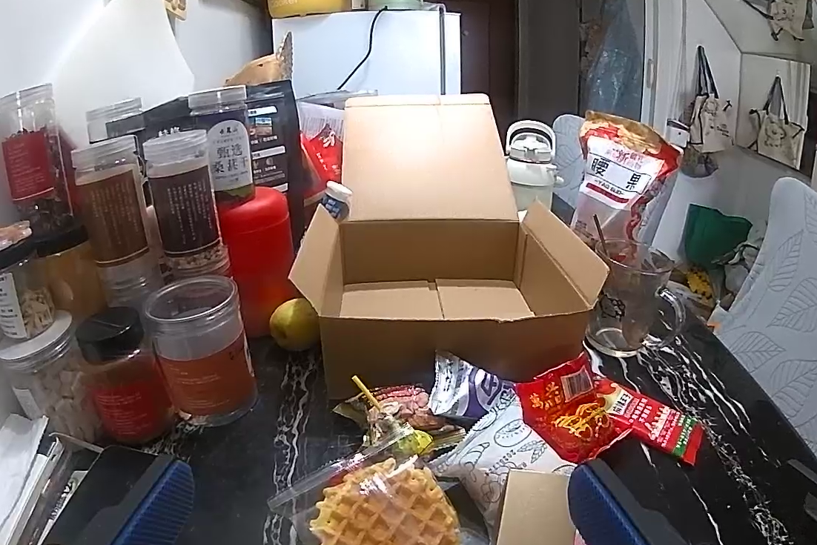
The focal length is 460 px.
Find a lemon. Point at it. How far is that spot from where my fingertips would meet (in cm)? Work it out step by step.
Where the fingertips would meet: pixel (375, 445), depth ≈ 13.1 cm
Lemon: pixel (293, 322), depth ≈ 44.8 cm
Forward = object depth - fingertip depth = 44.8 - 13.1 = 31.7 cm
Right of the fingertips ≈ -8.1 cm
Down from the fingertips ≈ -3.9 cm
Straight-line distance = √(forward² + right² + down²) = √(31.7² + (-8.1)² + (-3.9)²) = 33.0 cm
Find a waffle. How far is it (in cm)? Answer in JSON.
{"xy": [388, 529], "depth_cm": 24.6}
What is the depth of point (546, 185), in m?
0.771
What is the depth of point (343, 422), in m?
0.383
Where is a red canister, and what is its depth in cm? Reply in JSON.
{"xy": [256, 228], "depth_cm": 43.8}
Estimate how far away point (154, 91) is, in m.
0.530
